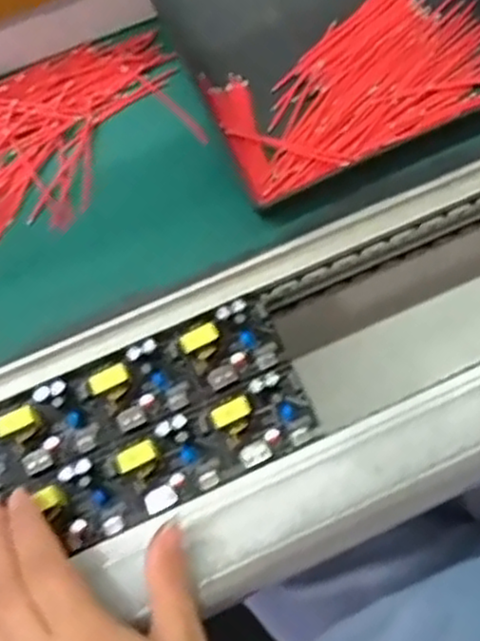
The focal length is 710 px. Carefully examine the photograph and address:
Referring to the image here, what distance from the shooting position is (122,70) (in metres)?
0.464

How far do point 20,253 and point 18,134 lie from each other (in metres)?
0.078

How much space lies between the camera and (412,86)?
404 millimetres

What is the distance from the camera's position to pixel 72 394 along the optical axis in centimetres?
39.7

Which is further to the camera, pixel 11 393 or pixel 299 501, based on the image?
pixel 11 393

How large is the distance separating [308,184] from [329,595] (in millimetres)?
286

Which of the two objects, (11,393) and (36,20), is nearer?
(11,393)

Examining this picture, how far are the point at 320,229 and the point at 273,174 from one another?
0.136ft

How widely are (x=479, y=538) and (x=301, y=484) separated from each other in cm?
24.6

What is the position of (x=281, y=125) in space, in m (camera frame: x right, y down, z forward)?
(0.026, -0.113, 0.409)

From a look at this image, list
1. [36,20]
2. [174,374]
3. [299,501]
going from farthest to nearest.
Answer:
[36,20] → [174,374] → [299,501]

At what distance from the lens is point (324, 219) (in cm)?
40.0

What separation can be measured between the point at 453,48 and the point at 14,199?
27.6 centimetres

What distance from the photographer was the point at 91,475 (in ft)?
1.247

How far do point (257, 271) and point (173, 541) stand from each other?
153 millimetres

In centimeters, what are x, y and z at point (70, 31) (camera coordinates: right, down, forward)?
(-10.6, -18.6, 47.7)

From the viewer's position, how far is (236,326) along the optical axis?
0.390m

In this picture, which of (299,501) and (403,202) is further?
(403,202)

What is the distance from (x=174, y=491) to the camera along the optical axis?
37.0cm

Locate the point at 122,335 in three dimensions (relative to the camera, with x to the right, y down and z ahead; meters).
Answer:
(-0.062, 0.008, 0.402)

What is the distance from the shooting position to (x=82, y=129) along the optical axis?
1.487 ft

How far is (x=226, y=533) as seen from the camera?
1.149 ft

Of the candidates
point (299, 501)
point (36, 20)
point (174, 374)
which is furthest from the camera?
point (36, 20)
